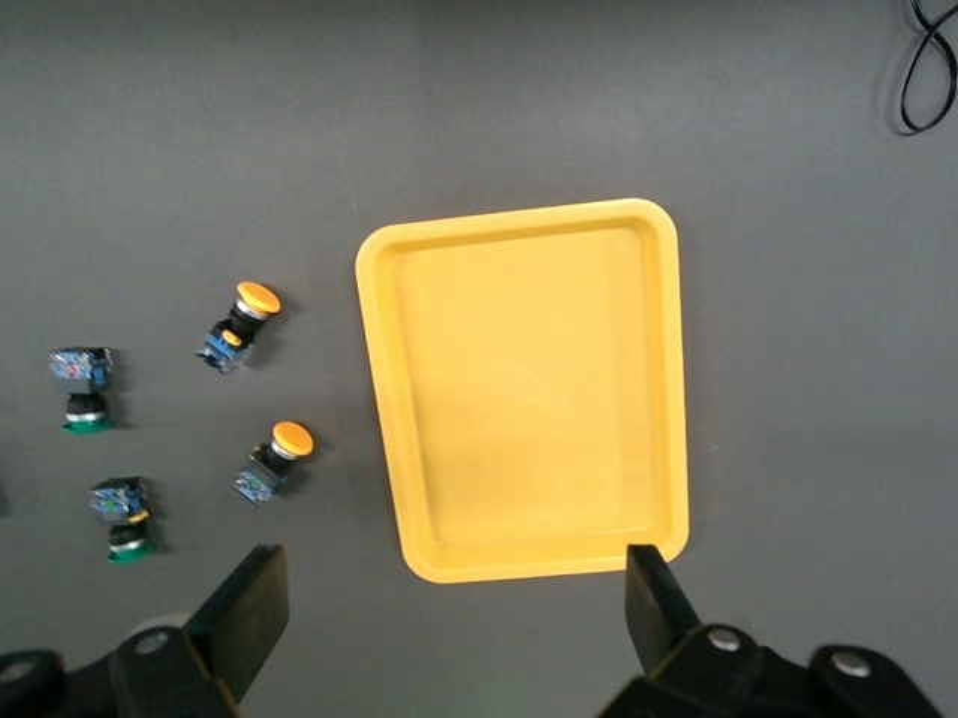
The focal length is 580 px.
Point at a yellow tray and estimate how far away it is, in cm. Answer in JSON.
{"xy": [524, 329], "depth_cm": 51.7}
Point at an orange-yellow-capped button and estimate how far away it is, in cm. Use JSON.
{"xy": [258, 298], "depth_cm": 49.9}
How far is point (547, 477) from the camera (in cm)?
54.9
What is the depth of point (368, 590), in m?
0.591
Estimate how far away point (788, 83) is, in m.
0.461
